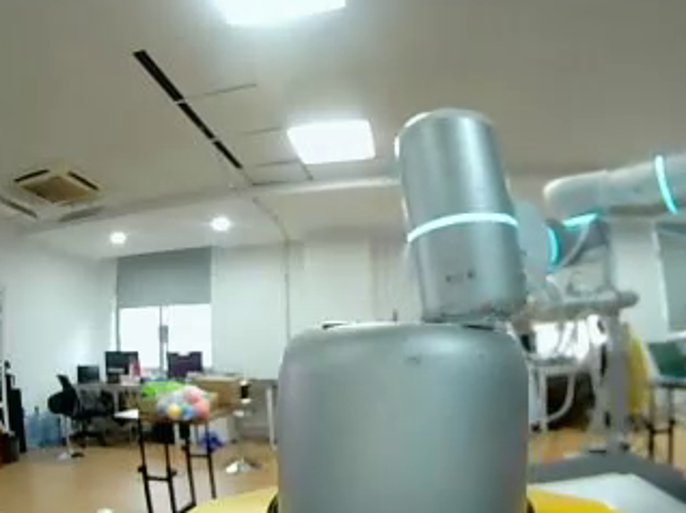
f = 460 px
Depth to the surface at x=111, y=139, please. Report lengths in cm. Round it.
306
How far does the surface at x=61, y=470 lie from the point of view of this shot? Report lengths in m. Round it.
3.24
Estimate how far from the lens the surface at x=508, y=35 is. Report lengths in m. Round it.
2.21
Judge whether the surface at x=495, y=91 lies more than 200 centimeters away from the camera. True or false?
true
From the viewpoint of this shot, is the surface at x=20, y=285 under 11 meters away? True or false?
true
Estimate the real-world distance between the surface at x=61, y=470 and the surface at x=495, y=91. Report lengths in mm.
4690
